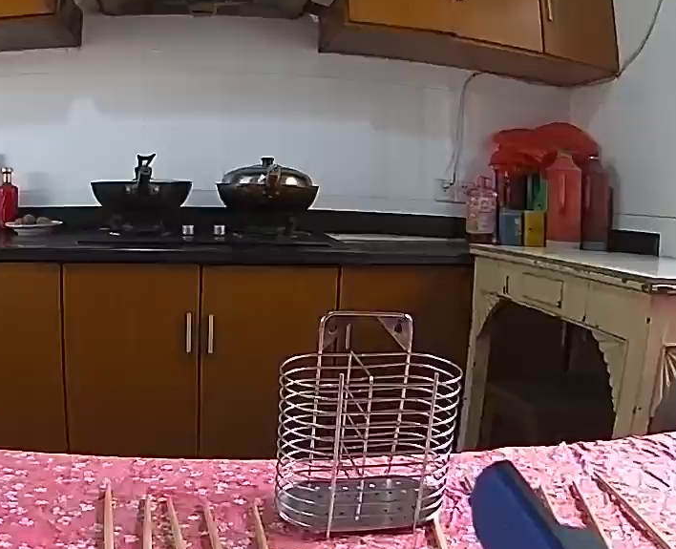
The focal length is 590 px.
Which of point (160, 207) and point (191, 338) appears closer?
point (191, 338)

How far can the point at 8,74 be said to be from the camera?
1.815 meters

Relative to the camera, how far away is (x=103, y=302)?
4.769 ft

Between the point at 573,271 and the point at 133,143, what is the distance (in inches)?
59.46

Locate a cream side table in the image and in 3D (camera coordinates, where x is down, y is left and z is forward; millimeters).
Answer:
(651, 295), at (29, -550, 923)

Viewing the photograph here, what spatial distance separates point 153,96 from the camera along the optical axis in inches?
77.03

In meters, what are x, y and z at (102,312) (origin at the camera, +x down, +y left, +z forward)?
(0.098, 0.614, 1.457)

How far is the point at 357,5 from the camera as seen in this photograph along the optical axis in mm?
1732

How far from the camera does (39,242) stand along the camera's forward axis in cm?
149.4

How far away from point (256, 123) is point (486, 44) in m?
0.868

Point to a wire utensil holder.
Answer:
[369, 438]

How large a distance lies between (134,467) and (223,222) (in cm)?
139.3

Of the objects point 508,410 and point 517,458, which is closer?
point 517,458

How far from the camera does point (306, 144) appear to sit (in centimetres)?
210.9

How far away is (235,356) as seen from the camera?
1.560m

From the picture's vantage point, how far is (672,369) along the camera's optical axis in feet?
3.156

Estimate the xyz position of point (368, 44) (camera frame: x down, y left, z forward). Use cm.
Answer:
(-80.7, -12.8, 197.4)

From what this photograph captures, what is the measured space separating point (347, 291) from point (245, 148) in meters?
0.748

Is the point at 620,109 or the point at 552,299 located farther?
the point at 620,109
